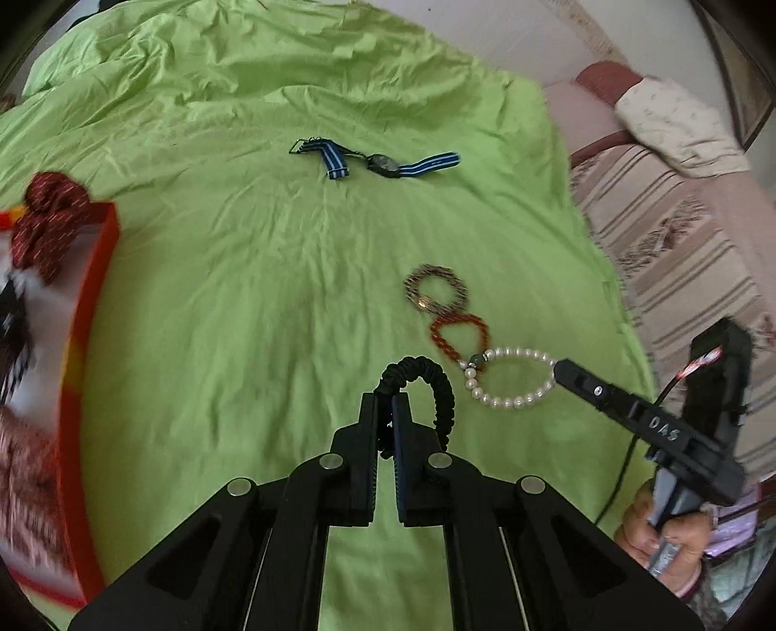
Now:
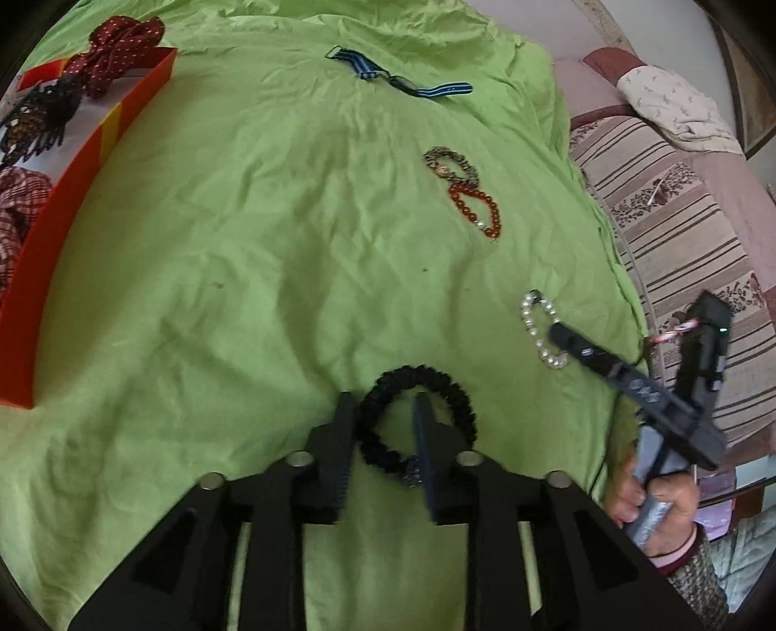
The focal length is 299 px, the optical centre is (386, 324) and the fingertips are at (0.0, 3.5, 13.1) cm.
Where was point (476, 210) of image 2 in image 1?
[462, 343]
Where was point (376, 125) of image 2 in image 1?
[347, 261]
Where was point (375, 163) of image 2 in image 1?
[344, 333]
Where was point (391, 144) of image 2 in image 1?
[365, 284]
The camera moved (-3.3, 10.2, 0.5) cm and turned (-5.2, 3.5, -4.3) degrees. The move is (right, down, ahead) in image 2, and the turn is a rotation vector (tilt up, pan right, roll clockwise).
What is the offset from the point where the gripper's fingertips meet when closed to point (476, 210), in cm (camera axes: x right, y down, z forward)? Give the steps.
In image 1: (462, 343)
Lens distortion: too large to triangulate
Depth by eye ≈ 24.5 cm
Right of the camera ≈ 8.1 cm
Down from the camera ≈ -10.2 cm
Offset = (right, down, depth) − fingertips = (8.1, -10.2, 24.5) − (0.0, 3.5, 13.1) = (8.1, -13.7, 11.4) cm
Between the fingers? no
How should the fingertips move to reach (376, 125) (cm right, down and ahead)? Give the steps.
In image 1: (347, 261)
Lens distortion: too large to triangulate
Depth by eye ≈ 22.0 cm
Right of the camera ≈ -0.8 cm
Down from the camera ≈ -17.5 cm
Offset = (right, down, depth) − fingertips = (-0.8, -17.5, 22.0) − (0.0, 3.5, 13.1) = (-0.8, -21.0, 8.9) cm
Between the fingers? no
